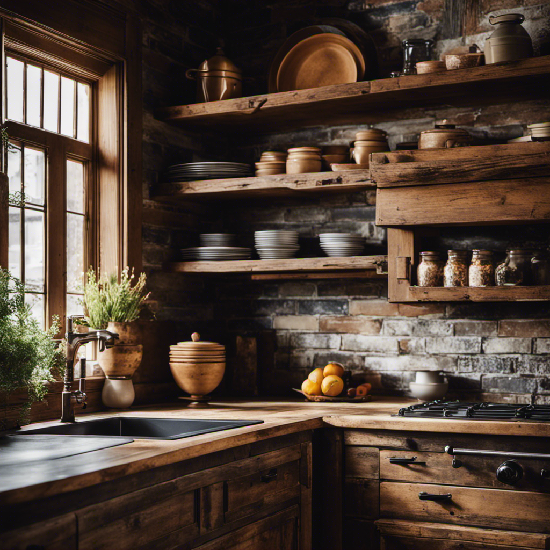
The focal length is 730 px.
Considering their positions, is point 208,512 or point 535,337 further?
point 535,337

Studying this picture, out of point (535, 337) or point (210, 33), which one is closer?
point (535, 337)

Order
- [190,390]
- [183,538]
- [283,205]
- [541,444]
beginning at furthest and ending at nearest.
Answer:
[283,205] → [190,390] → [541,444] → [183,538]

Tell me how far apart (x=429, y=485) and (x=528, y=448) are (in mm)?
382

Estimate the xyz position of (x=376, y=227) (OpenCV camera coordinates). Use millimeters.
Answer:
(508, -237, 3629)

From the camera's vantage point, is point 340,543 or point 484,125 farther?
point 484,125

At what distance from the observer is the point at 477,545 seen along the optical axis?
2.56 metres

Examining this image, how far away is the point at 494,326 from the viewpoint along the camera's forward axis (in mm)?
3377

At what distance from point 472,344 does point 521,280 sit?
0.52 m

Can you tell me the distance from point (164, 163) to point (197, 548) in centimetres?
209

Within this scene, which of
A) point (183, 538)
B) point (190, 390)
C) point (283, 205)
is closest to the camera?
point (183, 538)

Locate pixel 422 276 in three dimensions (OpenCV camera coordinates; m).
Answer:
(0.64, 0.01, 3.14)

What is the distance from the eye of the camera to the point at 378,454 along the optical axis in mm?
2781

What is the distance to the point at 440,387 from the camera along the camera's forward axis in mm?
3254

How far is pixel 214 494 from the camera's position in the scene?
221cm

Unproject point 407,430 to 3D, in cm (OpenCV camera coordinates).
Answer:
(50, 58, 273)

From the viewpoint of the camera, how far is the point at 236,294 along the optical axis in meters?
3.96

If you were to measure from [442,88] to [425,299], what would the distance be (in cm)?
94

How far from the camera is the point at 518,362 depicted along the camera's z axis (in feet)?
10.9

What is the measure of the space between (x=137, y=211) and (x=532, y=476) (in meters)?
2.05

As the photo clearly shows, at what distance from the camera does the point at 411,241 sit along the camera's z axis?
316cm

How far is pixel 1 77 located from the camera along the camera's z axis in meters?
2.74

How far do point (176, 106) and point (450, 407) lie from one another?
6.38 feet
